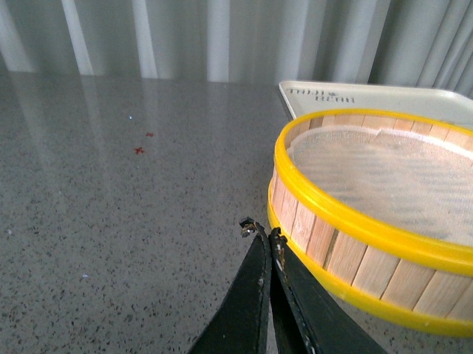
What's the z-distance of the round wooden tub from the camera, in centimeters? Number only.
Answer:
24.2
